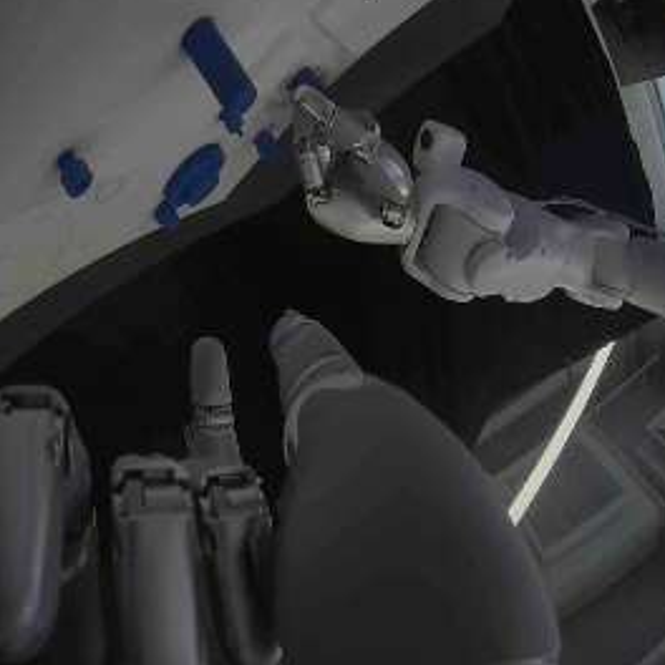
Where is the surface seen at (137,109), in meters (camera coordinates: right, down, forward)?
(-0.094, -0.097, 0.146)

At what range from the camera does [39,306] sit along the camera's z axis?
0.234 meters

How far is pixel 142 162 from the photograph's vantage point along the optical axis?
0.199 metres

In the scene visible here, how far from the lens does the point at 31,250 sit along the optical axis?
0.536 feet

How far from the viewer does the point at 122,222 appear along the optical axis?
0.253m

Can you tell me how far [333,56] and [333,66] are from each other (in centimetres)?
2.0

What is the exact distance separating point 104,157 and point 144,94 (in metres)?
0.037

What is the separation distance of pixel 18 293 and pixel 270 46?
224mm

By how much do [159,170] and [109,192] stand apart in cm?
4.5

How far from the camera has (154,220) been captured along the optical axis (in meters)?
0.312

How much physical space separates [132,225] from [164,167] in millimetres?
65

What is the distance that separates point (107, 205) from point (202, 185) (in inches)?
3.69

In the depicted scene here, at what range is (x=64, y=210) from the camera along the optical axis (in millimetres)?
169

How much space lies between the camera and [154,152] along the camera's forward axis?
20.5cm

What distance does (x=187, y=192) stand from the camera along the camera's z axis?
0.282 meters

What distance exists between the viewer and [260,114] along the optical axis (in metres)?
0.297

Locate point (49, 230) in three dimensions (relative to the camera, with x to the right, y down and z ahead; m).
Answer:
(-0.174, -0.062, 0.167)

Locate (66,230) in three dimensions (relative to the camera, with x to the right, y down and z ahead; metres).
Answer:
(-0.176, -0.065, 0.186)
